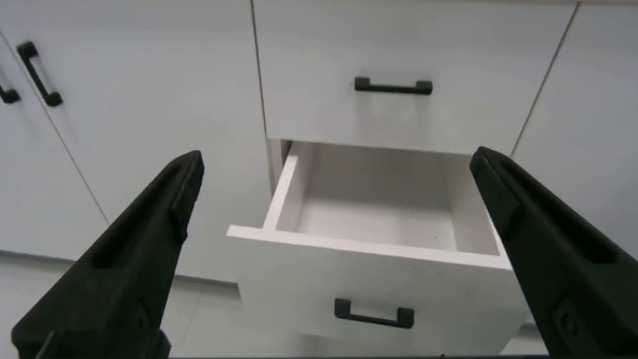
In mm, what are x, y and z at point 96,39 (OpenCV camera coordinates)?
(-311, -196, 495)

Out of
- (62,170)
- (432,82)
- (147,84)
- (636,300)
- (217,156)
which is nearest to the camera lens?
(636,300)

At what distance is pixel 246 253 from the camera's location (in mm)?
430

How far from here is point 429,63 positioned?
45.8 cm

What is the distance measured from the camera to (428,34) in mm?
437

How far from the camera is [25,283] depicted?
3.027ft

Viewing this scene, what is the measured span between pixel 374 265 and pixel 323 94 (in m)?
0.24

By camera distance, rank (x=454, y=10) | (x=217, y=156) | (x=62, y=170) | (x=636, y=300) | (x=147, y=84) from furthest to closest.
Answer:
(x=62, y=170), (x=217, y=156), (x=147, y=84), (x=454, y=10), (x=636, y=300)

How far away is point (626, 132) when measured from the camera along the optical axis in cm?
48.3

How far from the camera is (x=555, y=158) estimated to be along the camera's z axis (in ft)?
1.70

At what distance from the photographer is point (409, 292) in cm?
43.1

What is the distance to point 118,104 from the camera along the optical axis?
558 millimetres

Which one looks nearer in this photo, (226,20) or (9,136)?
(226,20)

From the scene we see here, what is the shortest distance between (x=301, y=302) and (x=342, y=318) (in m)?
0.06

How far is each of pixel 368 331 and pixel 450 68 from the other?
1.219 ft

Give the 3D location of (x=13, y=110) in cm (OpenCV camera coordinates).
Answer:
(-51.6, -11.6, 59.6)

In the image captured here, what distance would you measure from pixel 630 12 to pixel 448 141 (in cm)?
23.4

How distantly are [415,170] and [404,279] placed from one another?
383 mm

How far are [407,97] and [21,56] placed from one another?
1.799ft

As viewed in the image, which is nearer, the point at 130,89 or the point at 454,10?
the point at 454,10

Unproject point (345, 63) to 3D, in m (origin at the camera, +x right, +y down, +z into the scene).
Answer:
(0.035, -0.152, 0.471)

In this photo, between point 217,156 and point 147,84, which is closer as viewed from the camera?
point 147,84

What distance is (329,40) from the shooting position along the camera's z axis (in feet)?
1.50
